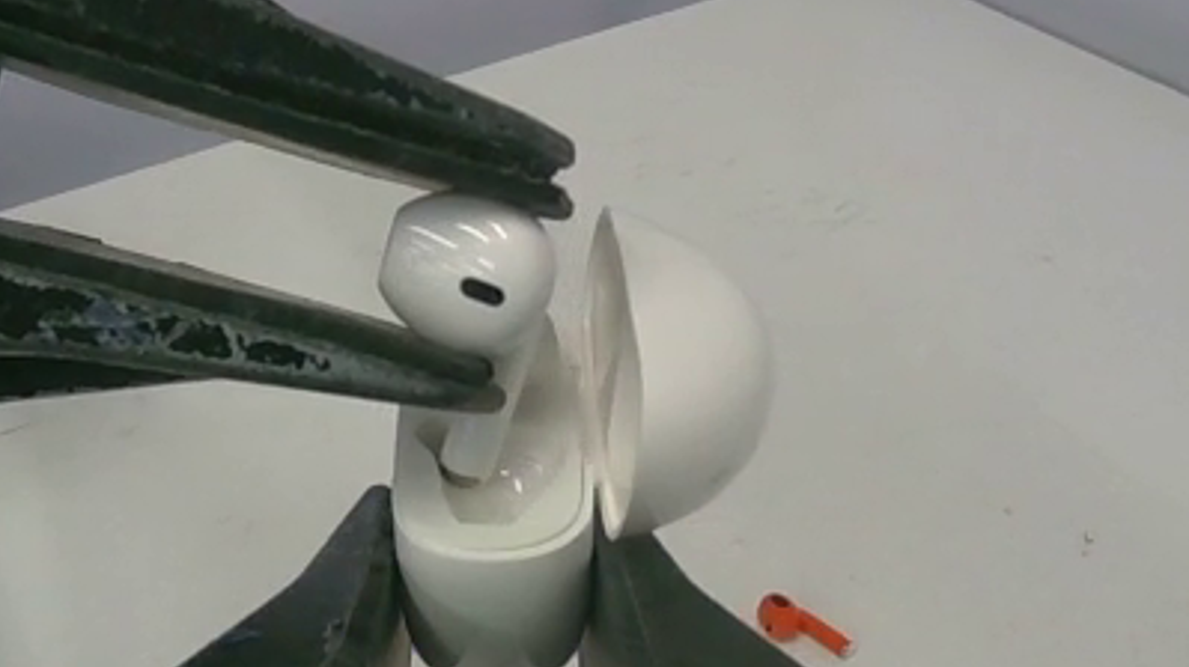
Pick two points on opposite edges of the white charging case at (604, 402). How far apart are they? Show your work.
Actual size ≈ 4.7 cm
Opposite edges: (409, 618), (722, 274)
Apparent size = √((722 − 409)² + (618 − 274)²) = 465 px
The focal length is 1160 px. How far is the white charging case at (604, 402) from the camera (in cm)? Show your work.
Distance = focal length × actual size / apparent size = 1160 × 4.7 / 465 = 11.7 cm
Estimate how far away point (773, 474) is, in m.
0.447
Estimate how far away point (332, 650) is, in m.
0.092
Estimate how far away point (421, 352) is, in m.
0.106
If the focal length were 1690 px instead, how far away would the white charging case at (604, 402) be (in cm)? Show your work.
Distance = focal length × actual size / apparent size = 1690 × 4.7 / 465 = 17.1 cm
